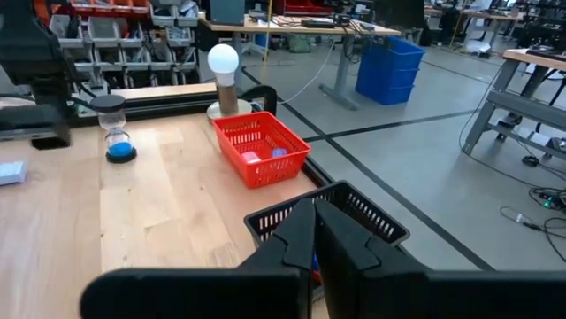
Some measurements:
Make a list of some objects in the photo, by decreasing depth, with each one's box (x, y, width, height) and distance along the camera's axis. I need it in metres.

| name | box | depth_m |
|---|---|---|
| wooden desk | [461, 11, 63, 37] | 5.162 |
| wooden desk | [199, 12, 202, 98] | 3.110 |
| blue plastic object | [356, 36, 68, 69] | 2.933 |
| gray storage bin | [172, 47, 24, 25] | 2.055 |
| gray storage bin | [165, 27, 28, 20] | 1.949 |
| gray storage bin | [122, 47, 29, 24] | 1.901 |
| gray storage bin | [94, 47, 32, 25] | 1.872 |
| wooden desk | [503, 49, 63, 23] | 1.871 |
| gray storage bin | [149, 4, 28, 23] | 1.841 |
| gray storage bin | [88, 17, 31, 31] | 1.790 |
| lamp base | [207, 99, 46, 22] | 0.608 |
| red plastic basket | [213, 112, 98, 76] | 0.556 |
| white light bulb | [208, 44, 31, 43] | 0.536 |
| blue plastic object | [272, 148, 15, 10] | 0.486 |
| pink object | [241, 152, 20, 12] | 0.465 |
| black plastic basket | [244, 181, 165, 120] | 0.386 |
| wooden desk | [0, 113, 315, 206] | 0.362 |

